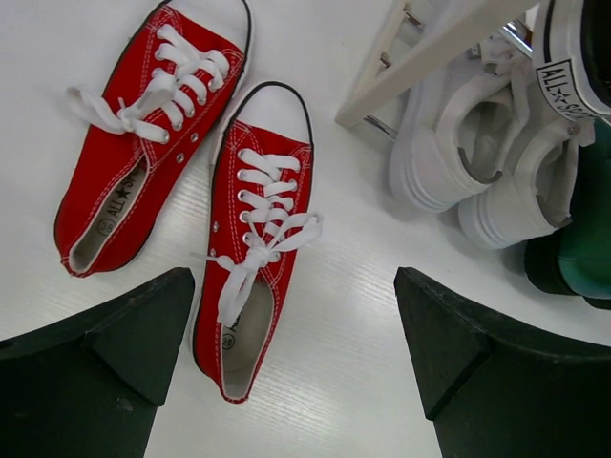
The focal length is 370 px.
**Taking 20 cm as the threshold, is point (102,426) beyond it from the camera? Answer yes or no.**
no

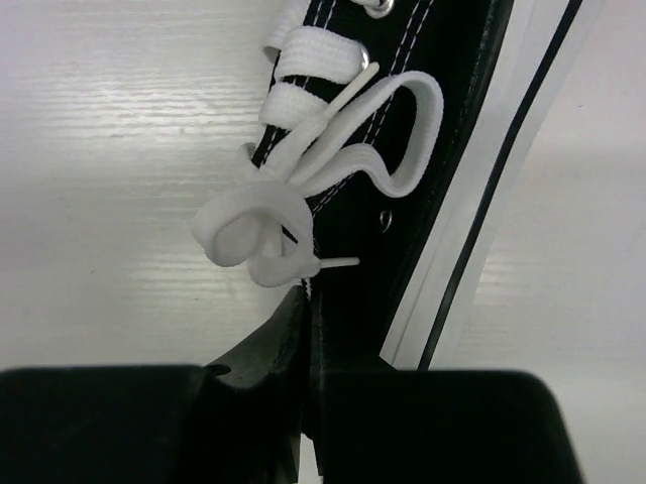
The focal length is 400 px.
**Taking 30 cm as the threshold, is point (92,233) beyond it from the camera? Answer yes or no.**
no

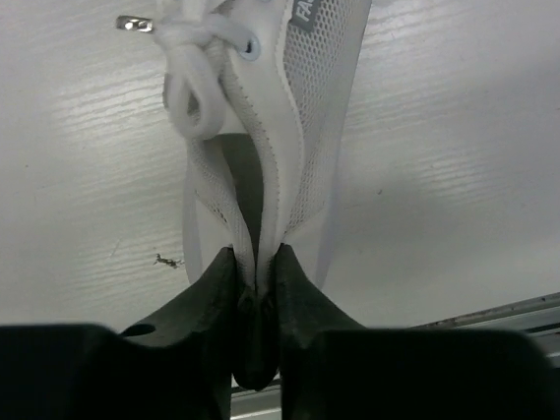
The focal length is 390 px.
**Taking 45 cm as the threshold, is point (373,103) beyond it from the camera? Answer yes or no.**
no

